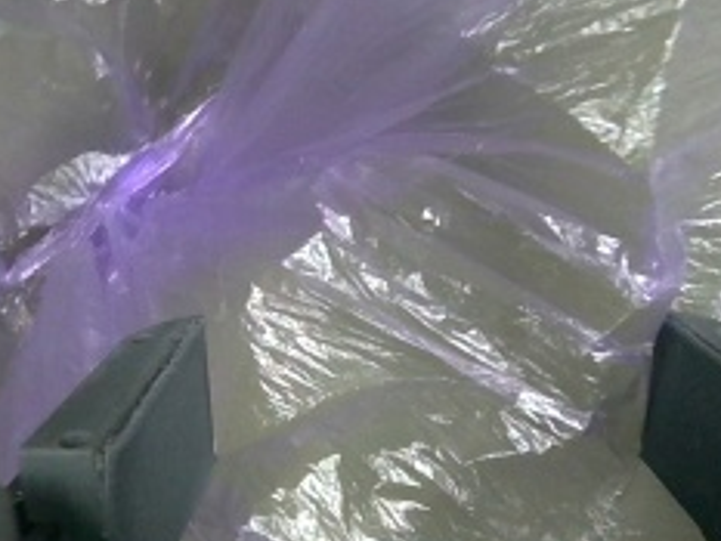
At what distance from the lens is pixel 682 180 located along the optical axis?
128mm

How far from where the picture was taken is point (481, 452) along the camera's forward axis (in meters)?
0.123

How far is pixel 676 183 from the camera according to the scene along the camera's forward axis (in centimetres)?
12.6

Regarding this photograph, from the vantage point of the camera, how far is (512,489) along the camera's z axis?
125 mm

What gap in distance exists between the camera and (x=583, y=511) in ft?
0.408

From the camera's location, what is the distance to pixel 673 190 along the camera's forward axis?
0.126 meters

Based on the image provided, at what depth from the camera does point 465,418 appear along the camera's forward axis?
130mm
